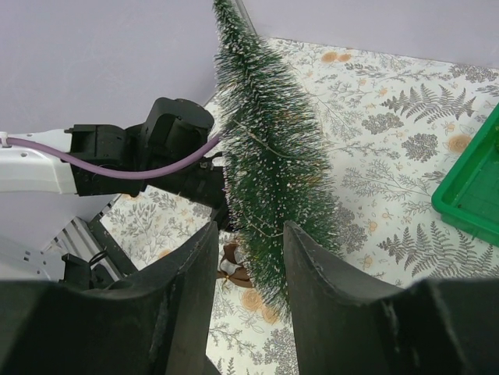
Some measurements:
**Reading the photo row by row from the bottom, which of the tree seen at (277, 180) or the brown bow seen at (239, 277) would you reach first?**
The brown bow.

**If the frame stays fixed, which way must the picture move to put the green plastic tray seen at (465, 198) in the centre, right or left?**
Left.

